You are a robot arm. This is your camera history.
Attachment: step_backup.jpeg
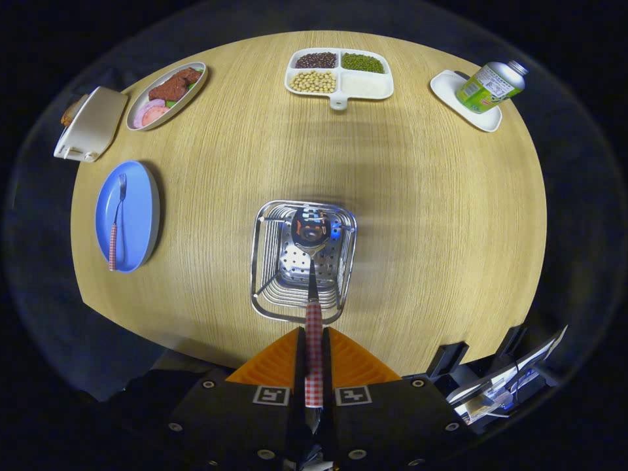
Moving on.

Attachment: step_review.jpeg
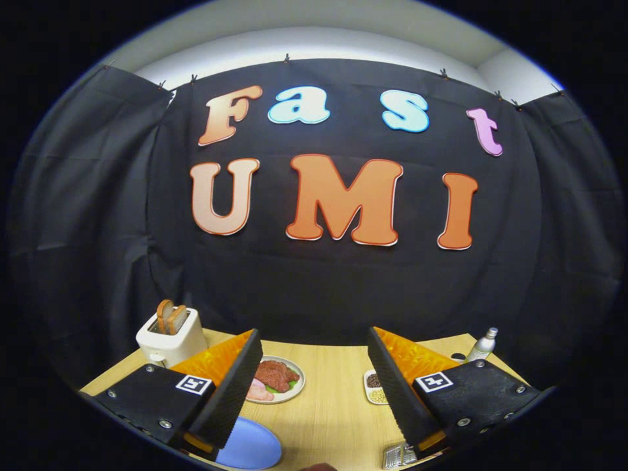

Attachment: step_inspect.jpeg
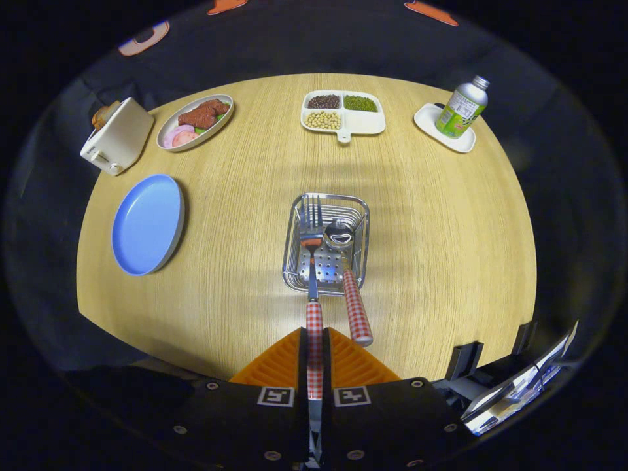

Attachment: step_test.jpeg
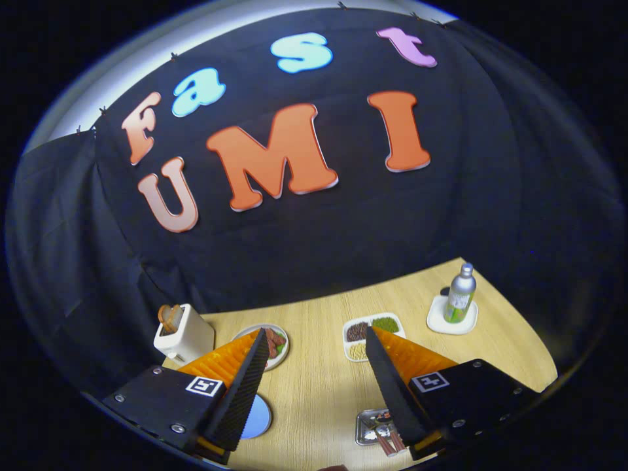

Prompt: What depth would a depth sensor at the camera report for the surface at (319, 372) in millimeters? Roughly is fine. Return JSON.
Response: {"result_mm": 414}

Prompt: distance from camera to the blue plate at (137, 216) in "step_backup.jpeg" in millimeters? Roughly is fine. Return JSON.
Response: {"result_mm": 269}

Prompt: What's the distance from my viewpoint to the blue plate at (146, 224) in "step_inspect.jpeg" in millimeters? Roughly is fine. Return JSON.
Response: {"result_mm": 316}

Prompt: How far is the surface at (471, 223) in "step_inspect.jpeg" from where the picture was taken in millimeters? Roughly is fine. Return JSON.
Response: {"result_mm": 292}

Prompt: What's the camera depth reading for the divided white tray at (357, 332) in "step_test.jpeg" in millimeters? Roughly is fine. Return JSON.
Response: {"result_mm": 493}

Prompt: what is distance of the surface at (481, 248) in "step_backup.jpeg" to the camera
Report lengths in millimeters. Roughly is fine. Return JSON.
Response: {"result_mm": 248}

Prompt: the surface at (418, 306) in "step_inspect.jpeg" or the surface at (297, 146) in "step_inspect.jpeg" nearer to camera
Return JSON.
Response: {"result": "surface at (418, 306) in \"step_inspect.jpeg\""}

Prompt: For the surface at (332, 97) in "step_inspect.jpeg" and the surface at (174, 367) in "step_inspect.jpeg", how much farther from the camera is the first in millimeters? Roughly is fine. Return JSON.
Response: {"result_mm": 102}

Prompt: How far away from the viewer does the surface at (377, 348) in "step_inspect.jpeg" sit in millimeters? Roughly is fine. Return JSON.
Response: {"result_mm": 260}

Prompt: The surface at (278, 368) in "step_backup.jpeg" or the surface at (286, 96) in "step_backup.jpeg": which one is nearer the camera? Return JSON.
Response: {"result": "surface at (278, 368) in \"step_backup.jpeg\""}

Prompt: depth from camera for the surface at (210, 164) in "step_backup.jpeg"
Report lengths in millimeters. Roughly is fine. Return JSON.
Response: {"result_mm": 263}

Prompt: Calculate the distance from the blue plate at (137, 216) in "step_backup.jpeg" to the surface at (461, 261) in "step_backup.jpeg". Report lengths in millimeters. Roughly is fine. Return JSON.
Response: {"result_mm": 516}

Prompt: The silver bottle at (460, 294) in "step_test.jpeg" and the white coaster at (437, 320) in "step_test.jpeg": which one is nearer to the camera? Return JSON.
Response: {"result": "silver bottle"}

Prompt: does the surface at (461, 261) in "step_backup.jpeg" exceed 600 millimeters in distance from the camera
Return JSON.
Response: {"result": false}

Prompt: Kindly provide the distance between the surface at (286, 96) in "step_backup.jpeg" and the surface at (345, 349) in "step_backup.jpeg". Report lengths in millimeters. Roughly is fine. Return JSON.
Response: {"result_mm": 340}

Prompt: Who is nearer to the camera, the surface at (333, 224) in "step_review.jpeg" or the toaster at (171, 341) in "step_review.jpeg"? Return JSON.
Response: {"result": "toaster at (171, 341) in \"step_review.jpeg\""}

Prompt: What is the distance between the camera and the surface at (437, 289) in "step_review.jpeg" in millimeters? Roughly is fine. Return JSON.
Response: {"result_mm": 628}

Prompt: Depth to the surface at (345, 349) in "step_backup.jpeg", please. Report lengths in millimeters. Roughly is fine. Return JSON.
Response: {"result_mm": 104}

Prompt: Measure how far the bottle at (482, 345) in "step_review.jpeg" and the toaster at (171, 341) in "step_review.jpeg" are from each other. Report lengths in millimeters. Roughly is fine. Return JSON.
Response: {"result_mm": 697}

